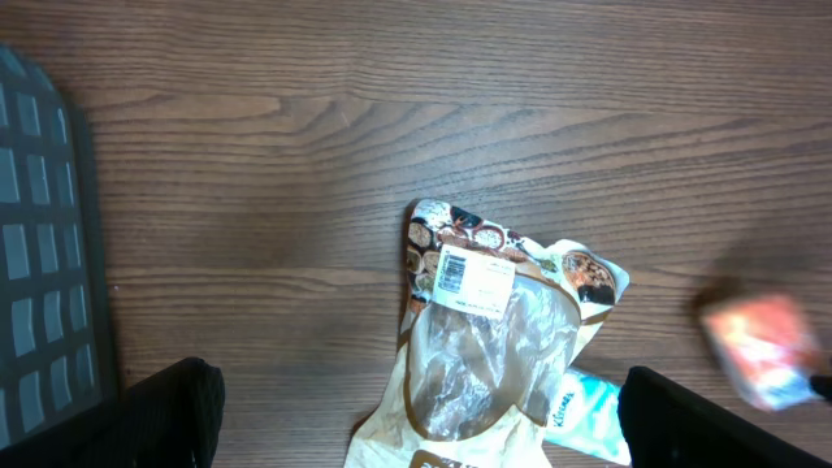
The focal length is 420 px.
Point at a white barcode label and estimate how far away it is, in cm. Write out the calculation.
Position in the image: (475, 274)
Opposite edges: (437, 273), (510, 292)
Span in the image = sqrt((510 - 437)^2 + (292 - 273)^2) = 75 px
Actual span ≈ 4.8 cm
Depth = focal length * actual span / span in the image = 420 * 4.8 / 75 = 26.9 cm
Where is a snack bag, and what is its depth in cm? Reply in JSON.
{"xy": [758, 330], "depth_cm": 30.2}
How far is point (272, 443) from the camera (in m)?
0.309
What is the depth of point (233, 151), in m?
0.298
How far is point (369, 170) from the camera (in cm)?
30.8
